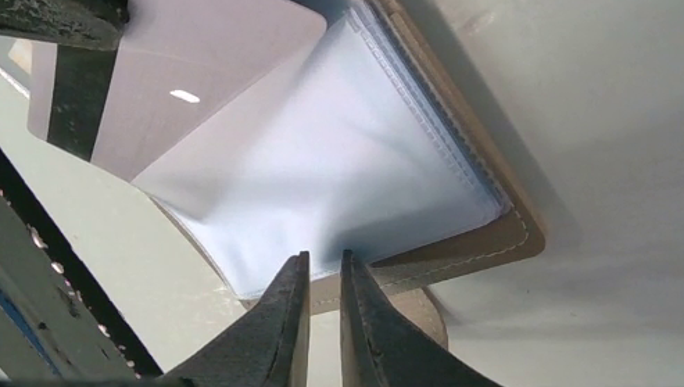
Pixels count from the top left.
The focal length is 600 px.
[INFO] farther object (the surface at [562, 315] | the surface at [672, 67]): The surface at [562, 315]
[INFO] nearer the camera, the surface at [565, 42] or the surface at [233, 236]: The surface at [565, 42]
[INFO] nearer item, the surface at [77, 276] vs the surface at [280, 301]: The surface at [280, 301]
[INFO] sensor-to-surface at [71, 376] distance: 28.7 cm
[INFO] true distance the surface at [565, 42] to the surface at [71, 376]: 27.4 cm
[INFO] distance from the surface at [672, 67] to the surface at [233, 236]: 11.4 cm
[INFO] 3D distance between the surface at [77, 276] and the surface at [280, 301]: 16.1 cm
